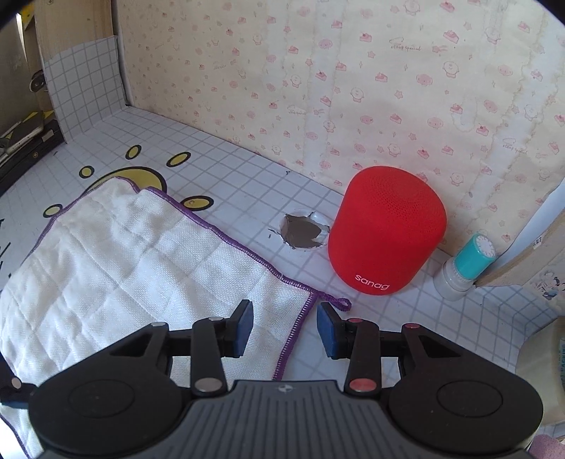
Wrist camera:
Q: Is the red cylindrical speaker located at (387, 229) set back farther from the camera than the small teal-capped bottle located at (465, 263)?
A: No.
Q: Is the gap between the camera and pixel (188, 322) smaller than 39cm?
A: Yes.
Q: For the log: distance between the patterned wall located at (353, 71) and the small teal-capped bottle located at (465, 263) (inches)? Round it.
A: The distance is about 7in.
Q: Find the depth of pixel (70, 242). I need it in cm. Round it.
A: Somewhere near 20cm.
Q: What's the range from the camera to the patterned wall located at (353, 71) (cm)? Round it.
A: Maybe 17cm.
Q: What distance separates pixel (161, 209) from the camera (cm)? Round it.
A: That's 23cm.
